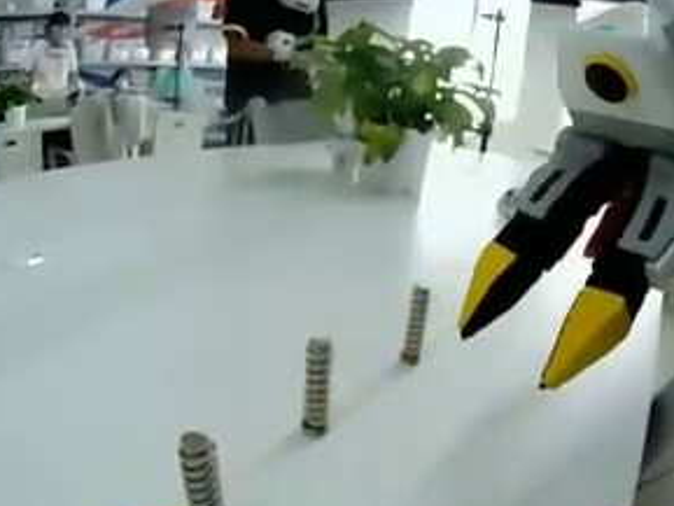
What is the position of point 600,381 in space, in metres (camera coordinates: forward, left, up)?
(0.335, -0.203, -0.099)

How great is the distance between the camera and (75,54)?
12.393 feet

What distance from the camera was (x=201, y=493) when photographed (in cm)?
17.8

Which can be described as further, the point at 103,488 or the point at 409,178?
the point at 409,178

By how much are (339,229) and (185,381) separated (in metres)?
0.405

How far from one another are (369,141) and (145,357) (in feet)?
2.166

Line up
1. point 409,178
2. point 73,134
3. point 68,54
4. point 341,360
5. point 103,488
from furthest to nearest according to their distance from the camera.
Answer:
1. point 68,54
2. point 73,134
3. point 409,178
4. point 341,360
5. point 103,488

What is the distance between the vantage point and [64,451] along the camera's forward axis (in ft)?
0.745

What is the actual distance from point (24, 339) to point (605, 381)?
46.1 cm

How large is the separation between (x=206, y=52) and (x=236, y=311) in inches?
170.30

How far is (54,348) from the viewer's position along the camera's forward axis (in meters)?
0.326

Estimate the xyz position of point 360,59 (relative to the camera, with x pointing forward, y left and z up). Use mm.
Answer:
(858, -34, 355)

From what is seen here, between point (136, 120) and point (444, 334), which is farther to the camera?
point (136, 120)

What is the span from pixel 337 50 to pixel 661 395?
31.86 inches

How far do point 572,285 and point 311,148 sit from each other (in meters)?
1.169

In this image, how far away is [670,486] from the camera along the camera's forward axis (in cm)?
21.8

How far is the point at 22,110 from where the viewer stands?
8.441 feet

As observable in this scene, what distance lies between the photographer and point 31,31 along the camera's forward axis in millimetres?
3466

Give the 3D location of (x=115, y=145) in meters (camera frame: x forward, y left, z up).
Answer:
(2.647, 1.309, 0.636)

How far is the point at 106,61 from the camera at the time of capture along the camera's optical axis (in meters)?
4.039

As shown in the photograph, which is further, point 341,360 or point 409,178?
point 409,178

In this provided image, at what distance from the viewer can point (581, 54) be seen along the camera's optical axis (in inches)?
7.73

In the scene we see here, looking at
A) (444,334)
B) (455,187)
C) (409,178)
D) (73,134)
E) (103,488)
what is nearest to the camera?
(103,488)
